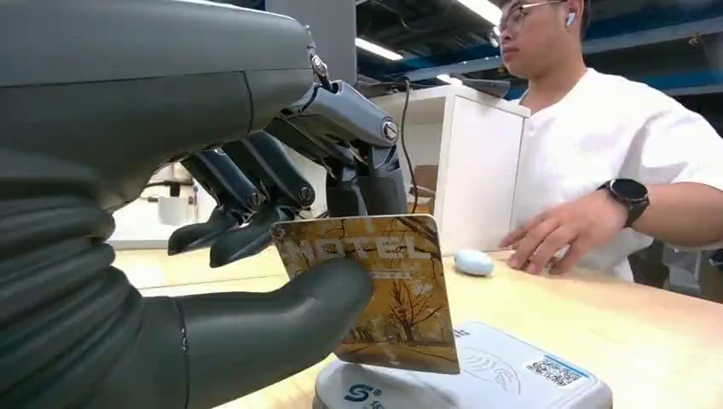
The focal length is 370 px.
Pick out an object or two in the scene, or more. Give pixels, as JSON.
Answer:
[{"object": "sensor", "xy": [477, 379]}]

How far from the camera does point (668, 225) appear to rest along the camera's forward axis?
503mm

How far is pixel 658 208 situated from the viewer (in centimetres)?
50.2

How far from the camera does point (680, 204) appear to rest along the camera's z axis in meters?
0.501
